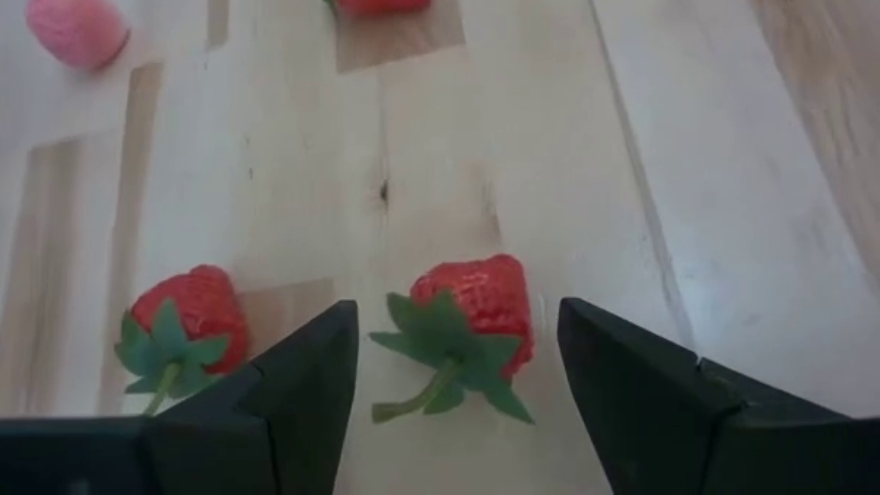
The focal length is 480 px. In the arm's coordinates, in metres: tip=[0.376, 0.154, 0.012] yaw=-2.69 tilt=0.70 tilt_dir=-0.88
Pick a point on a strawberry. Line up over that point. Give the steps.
Strawberry: at (460, 319)
Where the gripper would land: (461, 315)
Error right in the image ~ 0.000 m
Error up in the image ~ -0.001 m
Image right, in the arm's axes = (cos(yaw), sin(yaw)) = (cos(-2.69), sin(-2.69)) = (-0.900, -0.436)
Image up, in the arm's axes = (-sin(yaw), cos(yaw)) = (0.436, -0.900)
Move = error right * image right + error up * image up = 0.000 * (-0.900, -0.436) + (-0.001) * (0.436, -0.900) = (0.000, 0.001) m
Goal = tip + move = (0.376, 0.154) + (0.000, 0.001) = (0.376, 0.155) m
Length of the move = sqrt(0.000**2 + 0.001**2) = 0.001 m
Already lined up (within 0.02 m)? 0.001 < 0.02, so yes
